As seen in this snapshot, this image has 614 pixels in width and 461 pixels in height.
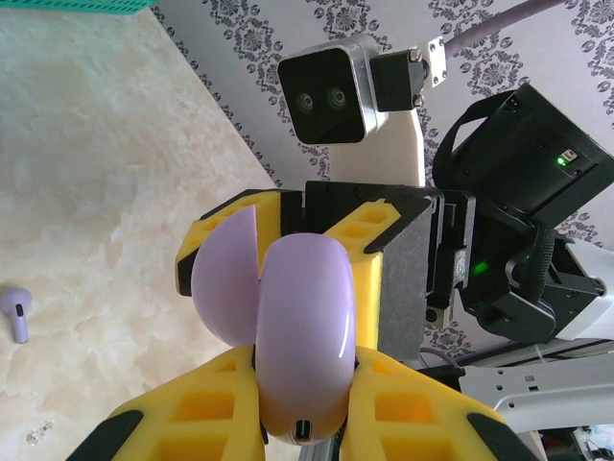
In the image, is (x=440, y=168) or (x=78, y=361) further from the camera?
(x=78, y=361)

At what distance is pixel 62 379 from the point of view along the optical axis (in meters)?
0.235

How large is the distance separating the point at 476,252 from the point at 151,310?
0.250 m

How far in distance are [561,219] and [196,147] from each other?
1.255 ft

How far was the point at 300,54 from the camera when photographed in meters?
0.165

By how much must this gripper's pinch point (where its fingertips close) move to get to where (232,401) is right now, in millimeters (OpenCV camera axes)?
(-13, -3, -24)

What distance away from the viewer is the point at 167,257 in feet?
1.142

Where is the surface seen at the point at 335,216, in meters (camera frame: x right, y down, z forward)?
(0.017, -0.008, 0.184)

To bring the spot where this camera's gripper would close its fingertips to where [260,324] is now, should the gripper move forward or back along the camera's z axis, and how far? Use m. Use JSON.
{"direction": "back", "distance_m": 0.020}

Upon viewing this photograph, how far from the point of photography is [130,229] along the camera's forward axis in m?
0.328

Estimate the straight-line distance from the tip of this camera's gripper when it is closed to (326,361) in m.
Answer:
0.027

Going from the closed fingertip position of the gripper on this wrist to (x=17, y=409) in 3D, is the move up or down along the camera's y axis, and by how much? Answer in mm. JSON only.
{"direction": "down", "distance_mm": 65}

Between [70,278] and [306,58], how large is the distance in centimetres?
22.4

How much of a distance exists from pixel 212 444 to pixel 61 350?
23.5 cm

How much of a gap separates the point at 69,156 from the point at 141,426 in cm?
31.1

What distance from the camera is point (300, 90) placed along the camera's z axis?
0.171 meters

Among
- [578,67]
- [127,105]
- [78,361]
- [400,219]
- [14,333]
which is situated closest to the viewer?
[400,219]

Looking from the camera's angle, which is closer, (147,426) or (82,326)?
(147,426)

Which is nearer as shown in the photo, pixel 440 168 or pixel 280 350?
pixel 280 350

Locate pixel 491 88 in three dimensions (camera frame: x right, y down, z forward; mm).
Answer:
(272, -206, 532)

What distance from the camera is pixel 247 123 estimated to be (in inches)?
25.11

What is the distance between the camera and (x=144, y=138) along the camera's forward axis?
391 mm

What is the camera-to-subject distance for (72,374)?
0.240 metres

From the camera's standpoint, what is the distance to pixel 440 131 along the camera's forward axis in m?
0.574

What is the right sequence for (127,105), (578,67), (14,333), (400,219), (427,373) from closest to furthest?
1. (400,219)
2. (14,333)
3. (127,105)
4. (427,373)
5. (578,67)

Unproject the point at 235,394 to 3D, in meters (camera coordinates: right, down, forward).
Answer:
(-0.012, 0.030, 0.071)

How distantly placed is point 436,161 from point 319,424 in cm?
19.2
